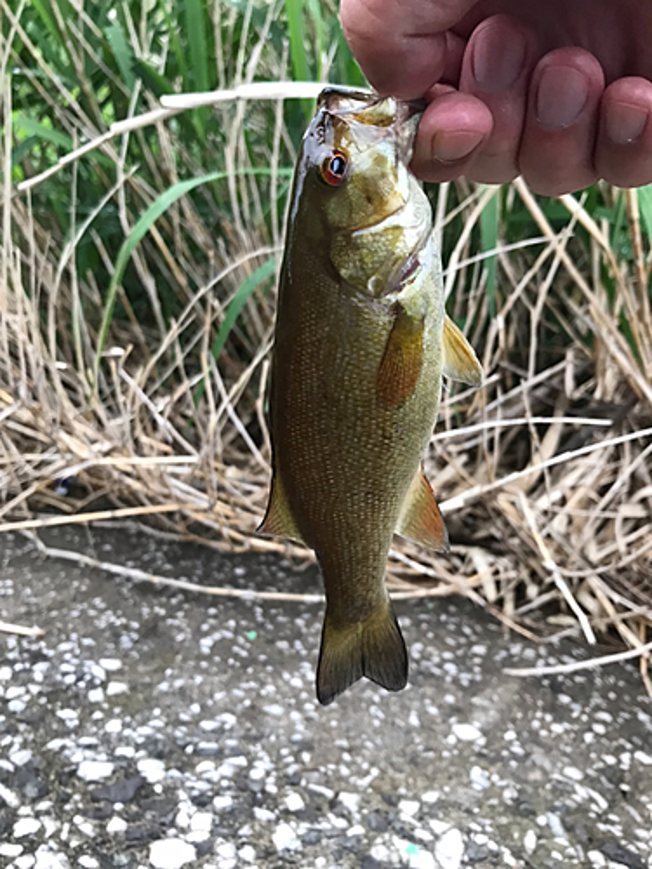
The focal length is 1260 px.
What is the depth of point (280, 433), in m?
0.36
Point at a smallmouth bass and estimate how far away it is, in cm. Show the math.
Location: (359, 376)
Edges: (332, 699), (364, 94)
Apparent span = sqrt((364 - 332)^2 + (699 - 94)^2) = 606 px
Actual span: about 17.0 cm
Distance from the camera = focal length * actual span / apparent span = 1260 * 17.0 / 606 = 35.3 cm
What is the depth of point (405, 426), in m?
0.36
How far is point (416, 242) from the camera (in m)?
0.35
